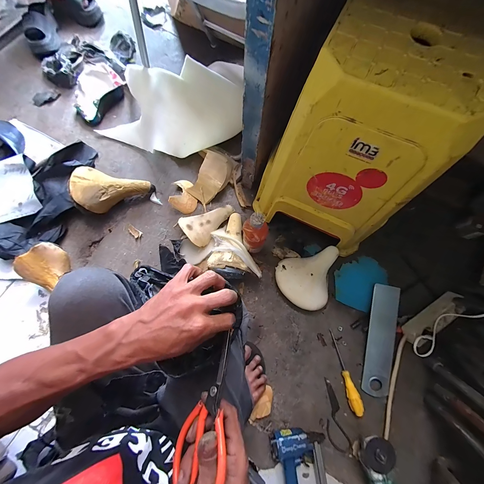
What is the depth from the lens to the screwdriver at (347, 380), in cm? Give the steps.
Edges: (330, 330), (360, 417)
Actual size across the view: about 26.3 cm
Apparent size = sqrt((360 - 330)^2 + (417 - 330)^2) = 92 px
Focal length: about 220 px
Depth = focal length * actual size / apparent size = 220 * 26.3 / 92 = 62.9 cm
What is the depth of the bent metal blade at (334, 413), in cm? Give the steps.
Edges: (326, 377), (350, 448)
Actual size across the view: about 20.9 cm
Apparent size = sqrt((350 - 326)^2 + (448 - 377)^2) = 75 px
Depth = focal length * actual size / apparent size = 220 * 20.9 / 75 = 61.3 cm
